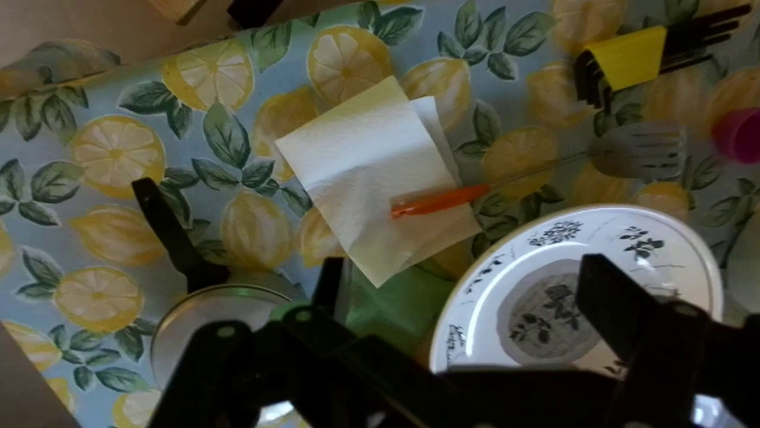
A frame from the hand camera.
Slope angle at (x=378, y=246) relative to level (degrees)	26
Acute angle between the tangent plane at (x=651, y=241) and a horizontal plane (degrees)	44
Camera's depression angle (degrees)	68
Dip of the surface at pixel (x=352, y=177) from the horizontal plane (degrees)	1
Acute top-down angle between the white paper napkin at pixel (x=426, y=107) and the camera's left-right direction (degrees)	61
